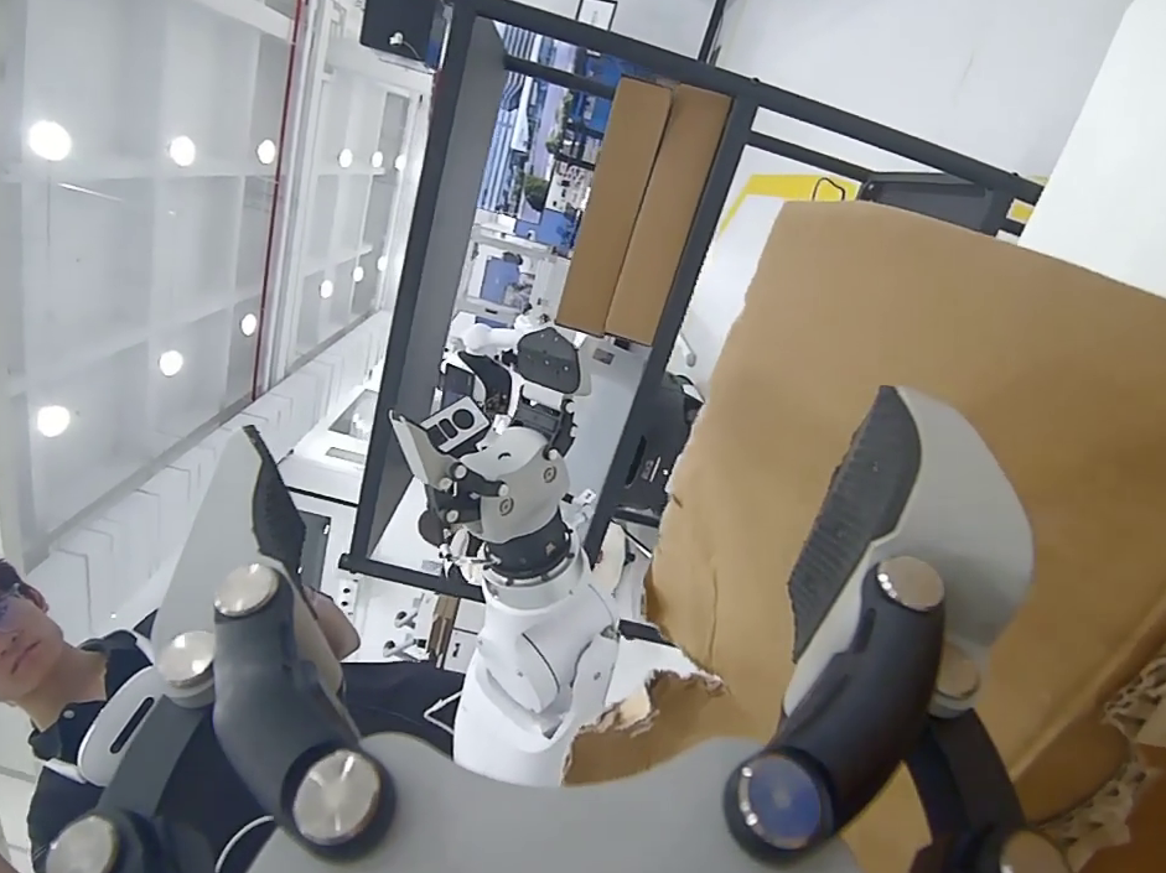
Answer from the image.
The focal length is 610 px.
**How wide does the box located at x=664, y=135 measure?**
117mm

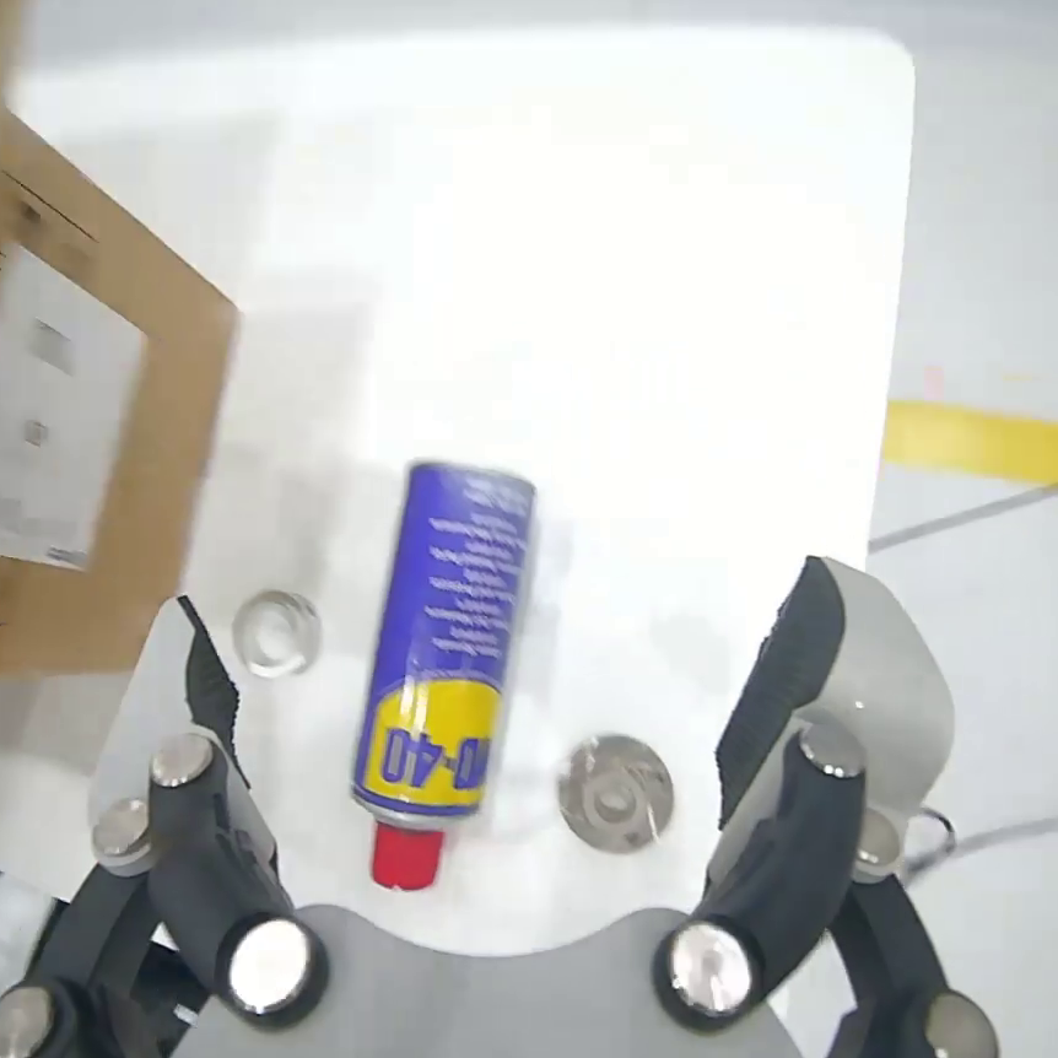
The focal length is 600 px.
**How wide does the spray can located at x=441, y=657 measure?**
58mm

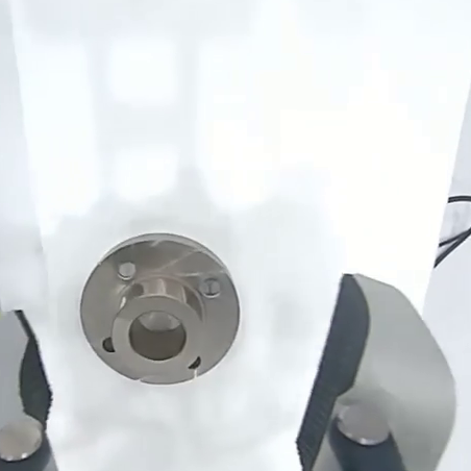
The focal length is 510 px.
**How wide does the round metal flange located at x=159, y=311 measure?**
55mm

